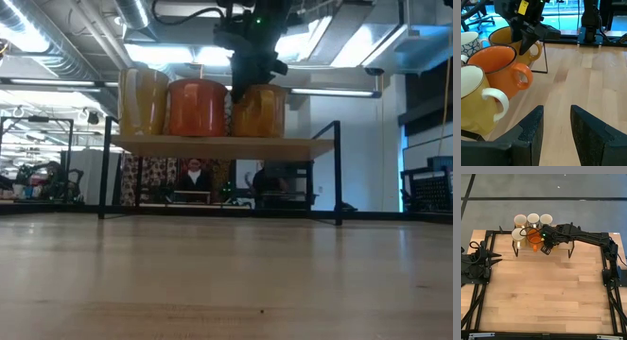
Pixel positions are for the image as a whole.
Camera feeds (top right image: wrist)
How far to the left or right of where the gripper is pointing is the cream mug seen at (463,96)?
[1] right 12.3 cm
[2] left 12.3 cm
2
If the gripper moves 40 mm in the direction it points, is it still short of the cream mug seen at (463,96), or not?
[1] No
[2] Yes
2
